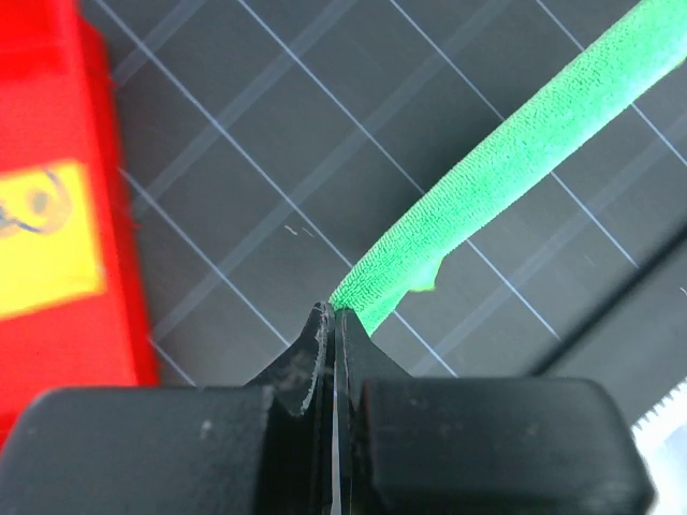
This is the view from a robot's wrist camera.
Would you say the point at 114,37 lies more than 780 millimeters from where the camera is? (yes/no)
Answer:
No.
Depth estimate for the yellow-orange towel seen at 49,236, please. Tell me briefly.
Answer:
Maybe 419 millimeters.
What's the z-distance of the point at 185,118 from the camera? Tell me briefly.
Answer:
Depth: 430 millimeters.
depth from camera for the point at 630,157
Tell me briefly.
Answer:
The depth is 424 millimeters.
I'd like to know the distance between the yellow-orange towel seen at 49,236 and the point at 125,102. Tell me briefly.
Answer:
I'd say 156 millimeters.
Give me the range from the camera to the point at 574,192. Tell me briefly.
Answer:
Depth: 427 millimeters.
